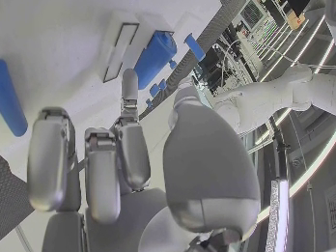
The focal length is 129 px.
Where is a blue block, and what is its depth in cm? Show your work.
Position in the image: (155, 59)
Edge pixels: (142, 52), (163, 66)
Apparent size = √((163 - 142)² + (66 - 52)²) = 25 px
Physical size ≈ 2.5 cm
Distance = focal length · physical size / apparent size = 129 · 2.5 / 25 = 12.9 cm
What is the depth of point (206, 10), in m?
0.20
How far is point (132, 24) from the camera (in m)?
0.09
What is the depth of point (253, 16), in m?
1.64
